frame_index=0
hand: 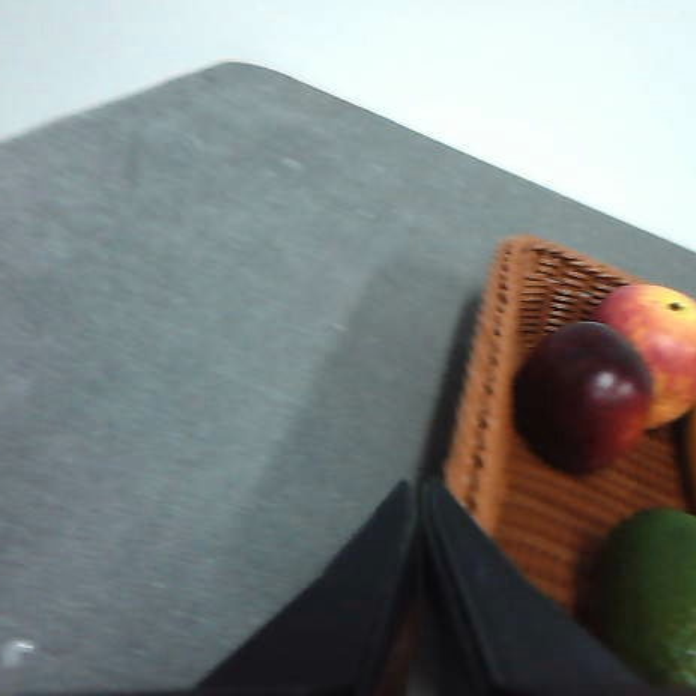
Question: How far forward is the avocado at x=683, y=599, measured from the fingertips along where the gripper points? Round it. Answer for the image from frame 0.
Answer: 0.07 meters

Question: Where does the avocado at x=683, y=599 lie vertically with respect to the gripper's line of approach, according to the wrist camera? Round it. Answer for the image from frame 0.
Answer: Down: 0.08 meters

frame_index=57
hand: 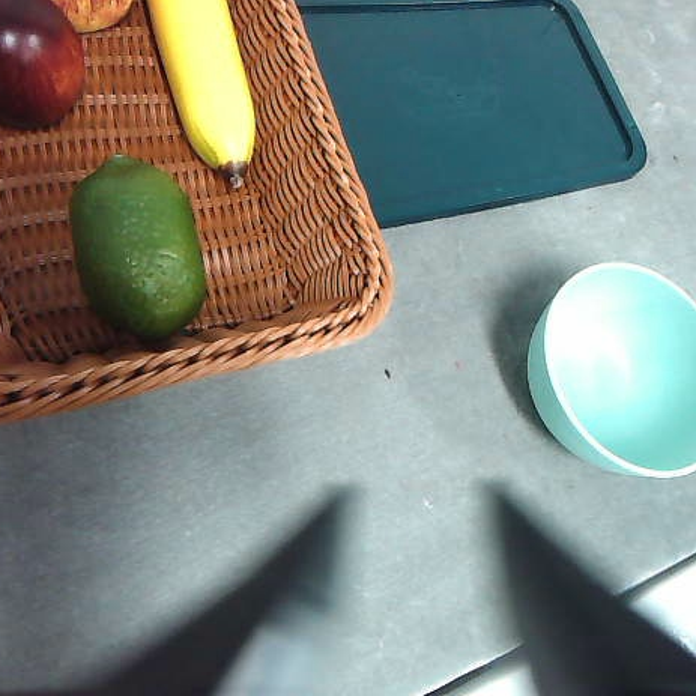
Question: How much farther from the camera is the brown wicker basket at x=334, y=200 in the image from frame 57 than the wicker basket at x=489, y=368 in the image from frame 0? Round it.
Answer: 0.06 meters

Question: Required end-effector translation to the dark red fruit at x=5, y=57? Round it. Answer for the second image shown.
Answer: Left: 0.18 meters, up: 0.08 meters, forward: 0.21 meters

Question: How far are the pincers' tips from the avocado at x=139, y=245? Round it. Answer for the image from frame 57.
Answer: 0.21 meters

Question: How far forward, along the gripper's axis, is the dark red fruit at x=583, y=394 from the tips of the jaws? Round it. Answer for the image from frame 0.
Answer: 0.16 meters

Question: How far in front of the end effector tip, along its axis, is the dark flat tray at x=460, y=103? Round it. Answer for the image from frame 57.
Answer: 0.37 meters

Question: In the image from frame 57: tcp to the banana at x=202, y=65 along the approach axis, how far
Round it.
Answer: 0.26 meters

